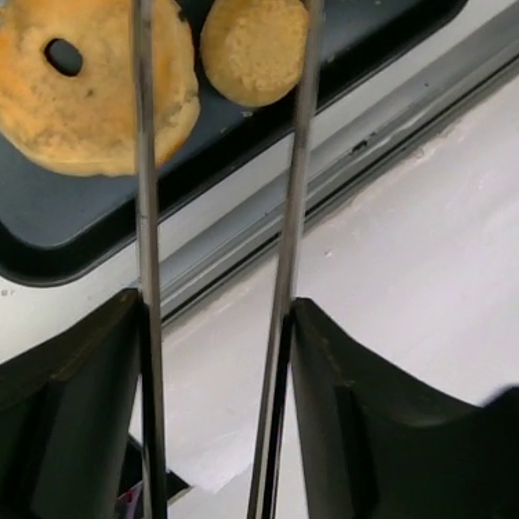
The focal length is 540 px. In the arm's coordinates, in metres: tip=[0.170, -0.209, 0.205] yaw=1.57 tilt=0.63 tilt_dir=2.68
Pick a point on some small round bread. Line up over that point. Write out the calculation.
Small round bread: at (253, 37)
Going straight down, the gripper lands at: (126, 171)
Offset right in the picture ≈ 0.064 m
Offset up in the picture ≈ 0.074 m
Picture right, in the arm's axes = (cos(yaw), sin(yaw)) = (cos(1.57), sin(1.57)) = (0.001, 1.000)
Picture up, in the arm's axes = (-sin(yaw), cos(yaw)) = (-1.000, 0.001)
Move = offset right × picture right + offset up × picture up = 0.064 × (0.001, 1.000) + 0.074 × (-1.000, 0.001) = (-0.074, 0.064) m
New position = tip + move = (0.170, -0.209) + (-0.074, 0.064) = (0.096, -0.145) m
Distance to move = √((-0.074)² + 0.064²) = 0.098 m
Lined up before the move (within 0.02 m)? 0.098 ≥ 0.02, so no
